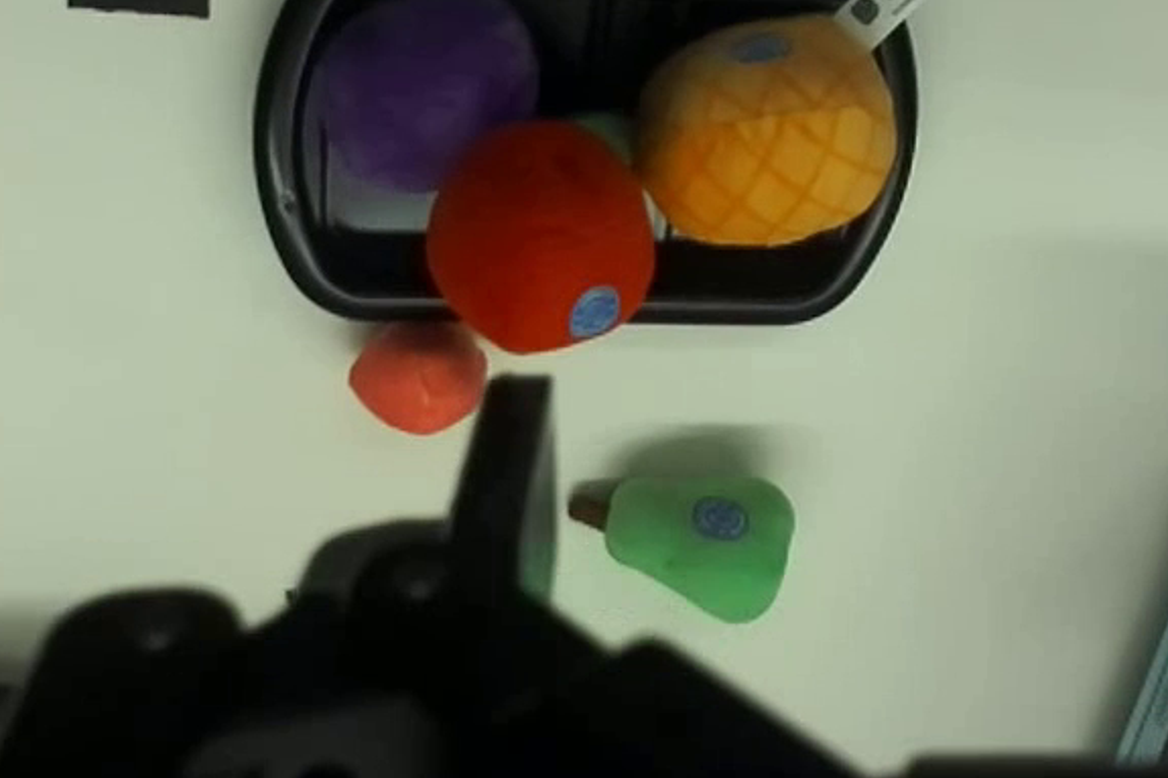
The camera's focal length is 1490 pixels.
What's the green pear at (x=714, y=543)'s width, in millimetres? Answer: 82mm
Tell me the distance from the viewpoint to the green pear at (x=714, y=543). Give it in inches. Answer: 25.2in
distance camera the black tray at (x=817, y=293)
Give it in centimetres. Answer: 63.0cm
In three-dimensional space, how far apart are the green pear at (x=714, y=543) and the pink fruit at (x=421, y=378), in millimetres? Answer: 150mm
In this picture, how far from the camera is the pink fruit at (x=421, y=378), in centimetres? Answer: 58.7cm
